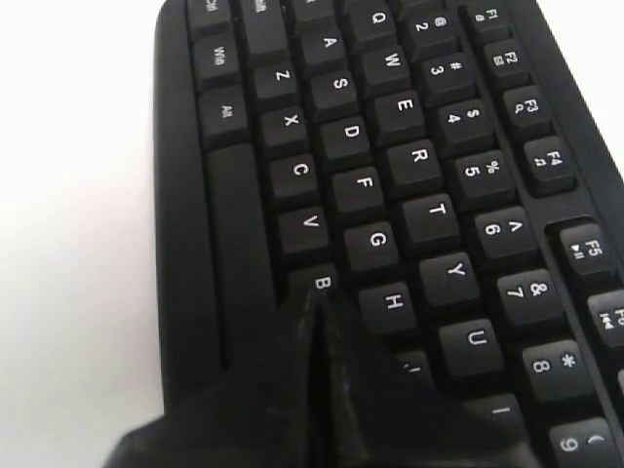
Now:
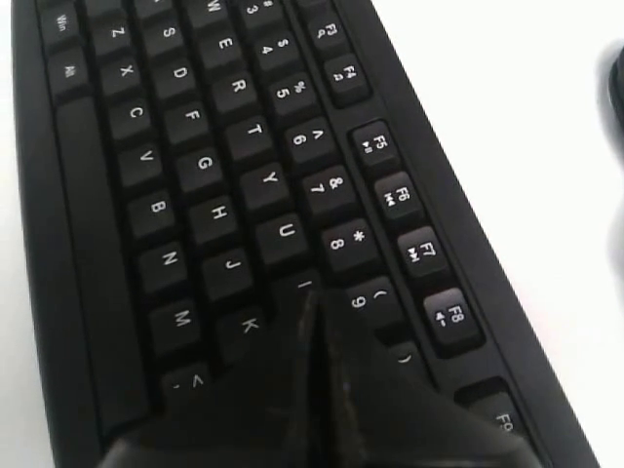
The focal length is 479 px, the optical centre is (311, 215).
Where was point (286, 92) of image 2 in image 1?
[476, 170]
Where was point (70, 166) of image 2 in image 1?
[223, 219]
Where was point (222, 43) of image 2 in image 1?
[401, 104]
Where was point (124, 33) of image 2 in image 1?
[289, 77]
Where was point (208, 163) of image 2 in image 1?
[381, 240]
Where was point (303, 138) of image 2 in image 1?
[497, 229]
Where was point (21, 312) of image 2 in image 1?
[147, 372]
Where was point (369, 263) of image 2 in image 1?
[580, 396]
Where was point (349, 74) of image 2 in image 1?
[553, 161]
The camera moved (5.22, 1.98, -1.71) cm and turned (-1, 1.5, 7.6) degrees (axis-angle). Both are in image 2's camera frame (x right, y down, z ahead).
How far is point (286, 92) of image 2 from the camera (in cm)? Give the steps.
Same point in image 1: (476, 170)
Lens distortion: small
Corrected for the turn = (476, 170) rotated by (1, -1.5, -7.6) degrees = (455, 142)
Disparity in x = 455 − 286 = 169 px
Pixels from centre = 455 − 311 = 144 px
Depth = (focal length × move right − pixels from centre × move ahead) / disparity = (479 × 5.22 − 144 × (-1.71)) / 169 = (2500.38 − (-246.24)) / 169 = 2746.62 / 169 = 16.3 cm
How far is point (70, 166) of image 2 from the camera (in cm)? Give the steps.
Same point in image 1: (223, 219)
Lens distortion: small
Corrected for the turn = (223, 219) rotated by (1, -1.5, -7.6) degrees = (211, 223)
Disparity in x = 211 − 70 = 141 px
Pixels from centre = 211 − 311 = -100 px
Depth = (focal length × move right − pixels from centre × move ahead) / disparity = (479 × 5.22 − (-100) × (-1.71)) / 141 = (2500.38 − 171) / 141 = 2329.38 / 141 = 16.5 cm
